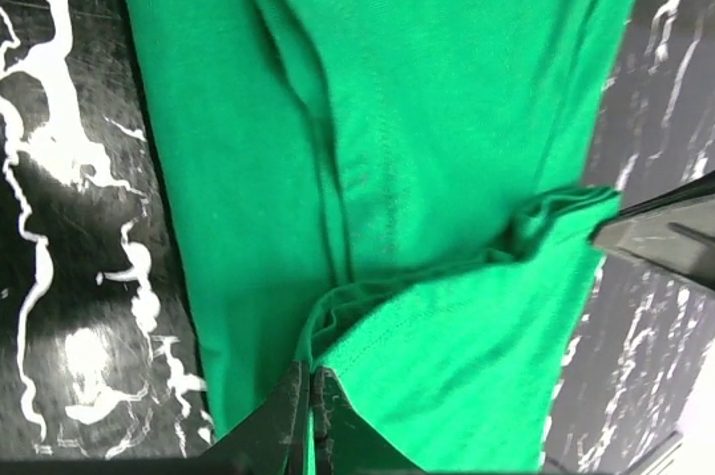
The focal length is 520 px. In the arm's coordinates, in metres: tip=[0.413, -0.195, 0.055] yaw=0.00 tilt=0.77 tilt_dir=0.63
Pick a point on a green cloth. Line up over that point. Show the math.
Green cloth: at (372, 147)
Going straight down, the gripper lands at: (247, 331)
Error right in the image ~ 0.044 m
Error up in the image ~ 0.058 m
Image right, in the arm's axes = (cos(yaw), sin(yaw)) = (cos(0.00), sin(0.00)) = (1.000, 0.000)
Image up, in the arm's axes = (-sin(yaw), cos(yaw)) = (0.000, 1.000)
Move = error right * image right + error up * image up = 0.044 * (1.000, 0.000) + 0.058 * (0.000, 1.000) = (0.044, 0.058) m
Target = tip + move = (0.413, -0.195) + (0.044, 0.058) = (0.457, -0.137) m
Distance to move = sqrt(0.044**2 + 0.058**2) = 0.073 m
Lined up to begin with (within 0.02 m)? 0.073 >= 0.02, so no
